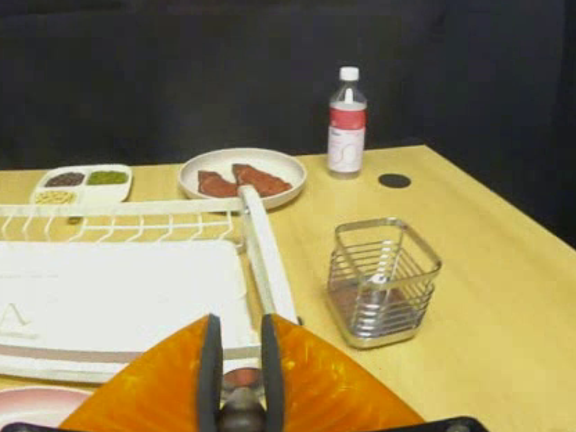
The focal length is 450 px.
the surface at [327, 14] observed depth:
28.8 in
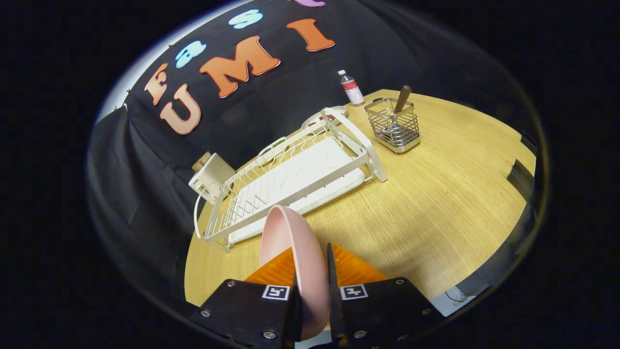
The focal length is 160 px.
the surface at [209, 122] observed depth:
25.0 in
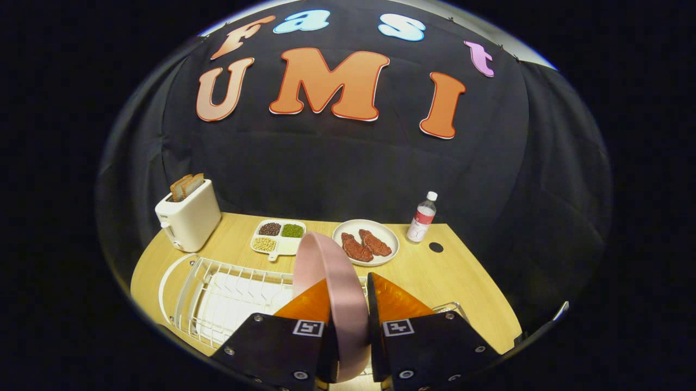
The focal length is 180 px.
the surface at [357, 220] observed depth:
21.9 in
